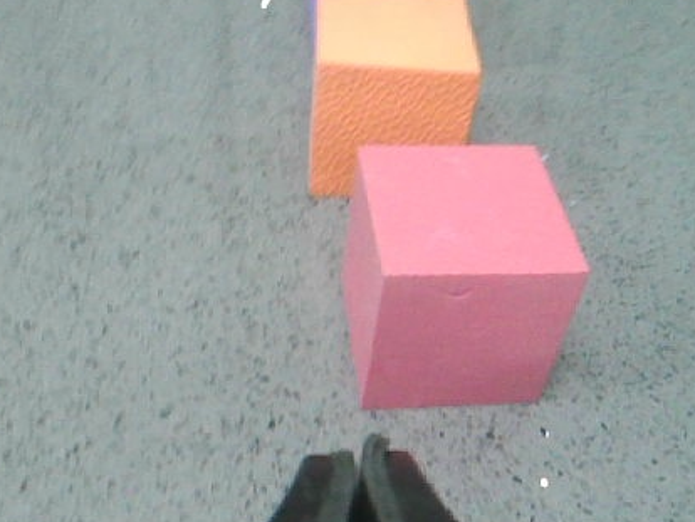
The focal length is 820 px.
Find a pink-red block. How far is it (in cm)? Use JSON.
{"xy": [464, 269], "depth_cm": 22.8}
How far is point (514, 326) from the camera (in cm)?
24.3
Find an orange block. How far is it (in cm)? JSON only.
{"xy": [397, 69], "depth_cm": 30.0}
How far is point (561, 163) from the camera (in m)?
0.372
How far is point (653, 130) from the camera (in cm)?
39.6
